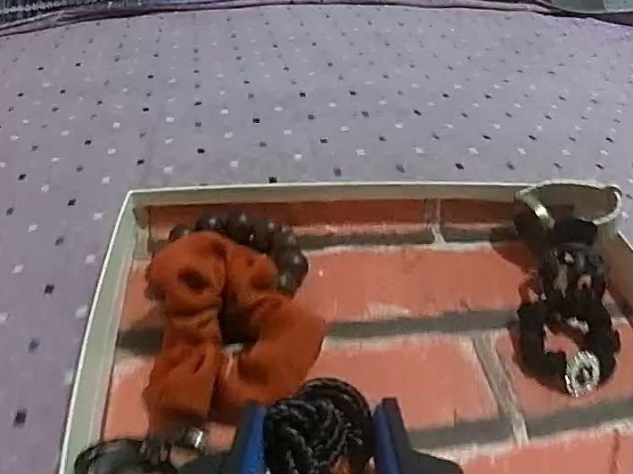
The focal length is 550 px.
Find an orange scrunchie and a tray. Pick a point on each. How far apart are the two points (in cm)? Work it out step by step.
Orange scrunchie: pixel (204, 270), depth ≈ 26.2 cm
Tray: pixel (416, 270), depth ≈ 34.4 cm
Offset in the image plane ≈ 11.8 cm
Depth offset = 34.4 - 26.2 = 8.2 cm
Total distance = √(offset in the image plane² + depth offset²) = √(11.8² + 8.2²) = 14.4 cm
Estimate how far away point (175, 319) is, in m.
0.260
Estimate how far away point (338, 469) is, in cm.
11.2
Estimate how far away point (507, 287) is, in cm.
33.7
